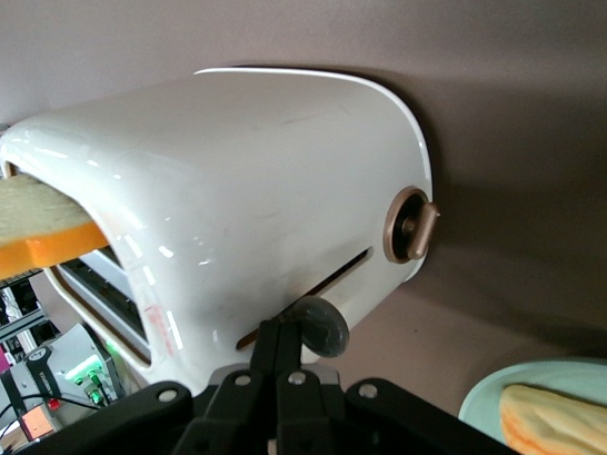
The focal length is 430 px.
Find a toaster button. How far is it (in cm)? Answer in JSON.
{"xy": [318, 327], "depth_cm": 15.1}
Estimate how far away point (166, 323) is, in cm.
15.2
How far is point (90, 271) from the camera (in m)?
0.267
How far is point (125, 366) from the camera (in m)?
0.984
